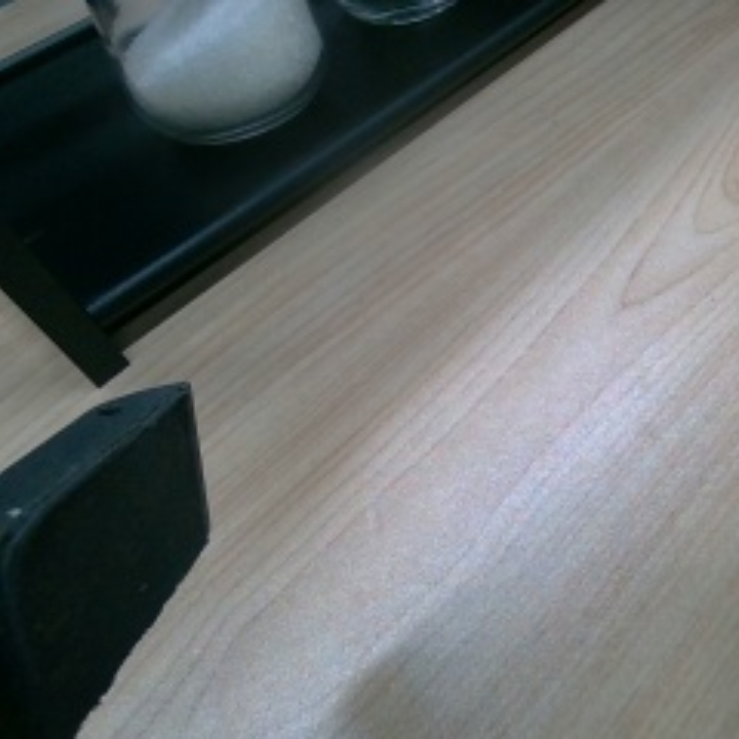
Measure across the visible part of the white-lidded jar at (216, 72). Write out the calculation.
True size ≈ 5.9 cm
Edges: (121, 72), (315, 72)
Apparent size = 315 − 121 = 194 px
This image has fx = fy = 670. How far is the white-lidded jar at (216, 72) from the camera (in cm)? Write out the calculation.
Distance from the camera = focal length × true size / apparent size = 670 × 5.9 / 194 = 20.4 cm
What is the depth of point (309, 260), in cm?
19.0
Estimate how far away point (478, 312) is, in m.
0.164
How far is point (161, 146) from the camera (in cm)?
22.4
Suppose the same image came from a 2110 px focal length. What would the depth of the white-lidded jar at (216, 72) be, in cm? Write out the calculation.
Distance from the camera = focal length × true size / apparent size = 2110 × 5.9 / 194 = 64.2 cm
